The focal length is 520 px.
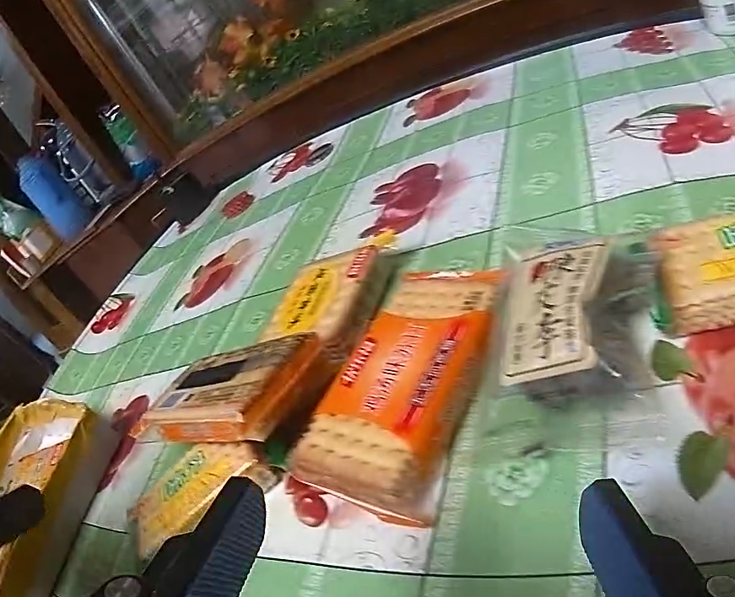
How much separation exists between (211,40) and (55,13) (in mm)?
553

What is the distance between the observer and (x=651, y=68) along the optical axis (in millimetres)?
343

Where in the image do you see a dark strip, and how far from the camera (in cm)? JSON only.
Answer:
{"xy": [215, 370], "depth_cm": 25.7}

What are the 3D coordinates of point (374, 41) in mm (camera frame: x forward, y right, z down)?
(1146, 4, -620)

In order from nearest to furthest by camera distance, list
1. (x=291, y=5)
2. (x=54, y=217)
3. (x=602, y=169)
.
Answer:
(x=602, y=169) < (x=291, y=5) < (x=54, y=217)

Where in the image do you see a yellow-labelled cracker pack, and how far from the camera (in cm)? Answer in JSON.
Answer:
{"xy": [189, 492], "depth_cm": 22.5}

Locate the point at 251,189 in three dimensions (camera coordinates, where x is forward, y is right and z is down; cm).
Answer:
(62.2, -14.3, -13.5)

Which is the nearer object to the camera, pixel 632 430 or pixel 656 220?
pixel 632 430

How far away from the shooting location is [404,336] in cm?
22.4

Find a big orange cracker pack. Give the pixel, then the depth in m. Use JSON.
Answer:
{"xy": [397, 390], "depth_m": 0.203}

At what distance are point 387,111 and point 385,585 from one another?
0.495m

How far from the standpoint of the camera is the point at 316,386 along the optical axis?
226 mm

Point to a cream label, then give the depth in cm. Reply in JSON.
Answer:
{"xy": [553, 314], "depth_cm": 16.4}

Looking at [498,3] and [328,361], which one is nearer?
[328,361]

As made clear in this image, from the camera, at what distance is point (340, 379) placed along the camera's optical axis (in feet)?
0.731

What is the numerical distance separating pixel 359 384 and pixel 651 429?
4.61 inches

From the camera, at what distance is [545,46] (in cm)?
48.8

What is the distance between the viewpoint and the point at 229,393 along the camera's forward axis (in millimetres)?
218

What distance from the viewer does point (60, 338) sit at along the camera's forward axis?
216.2 cm

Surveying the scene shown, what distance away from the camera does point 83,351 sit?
1.771ft

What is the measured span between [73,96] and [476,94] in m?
1.517
